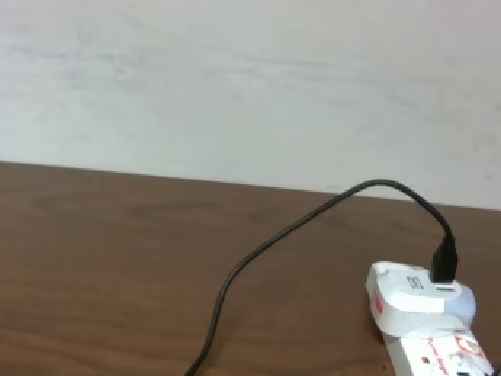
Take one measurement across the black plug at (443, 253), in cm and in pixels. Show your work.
Actual size ≈ 3.3 cm
Opposite edges: (443, 238), (443, 282)
Size in the image = 282 - 238 = 44 px
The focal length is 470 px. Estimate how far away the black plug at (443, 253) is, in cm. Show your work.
Depth = focal length × actual size / size in the image = 470 × 3.3 / 44 = 35.2 cm
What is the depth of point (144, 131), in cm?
58.4
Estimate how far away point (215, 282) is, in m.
0.422
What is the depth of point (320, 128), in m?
0.577
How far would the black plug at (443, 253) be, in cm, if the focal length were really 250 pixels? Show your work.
Depth = focal length × actual size / size in the image = 250 × 3.3 / 44 = 18.8 cm
